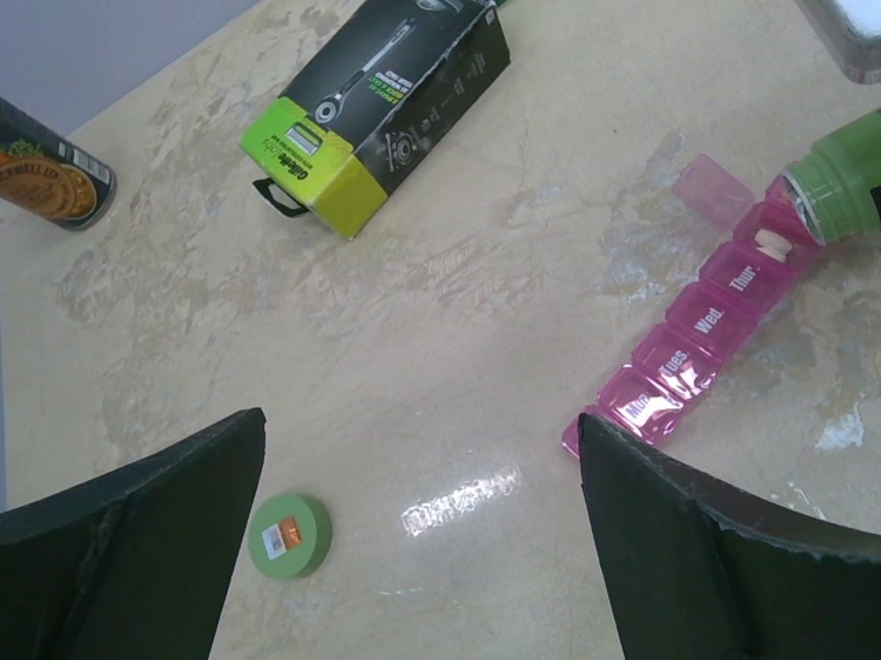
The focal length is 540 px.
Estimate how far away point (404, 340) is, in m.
0.354
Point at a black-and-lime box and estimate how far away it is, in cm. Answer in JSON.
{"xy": [365, 110], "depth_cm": 35.6}
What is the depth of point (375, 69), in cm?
36.7
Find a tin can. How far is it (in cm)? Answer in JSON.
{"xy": [50, 178], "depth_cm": 44.9}
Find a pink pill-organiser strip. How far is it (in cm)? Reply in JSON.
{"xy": [671, 370], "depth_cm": 27.3}
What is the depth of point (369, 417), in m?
0.345
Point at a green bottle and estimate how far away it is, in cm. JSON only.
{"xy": [833, 182], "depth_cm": 22.7}
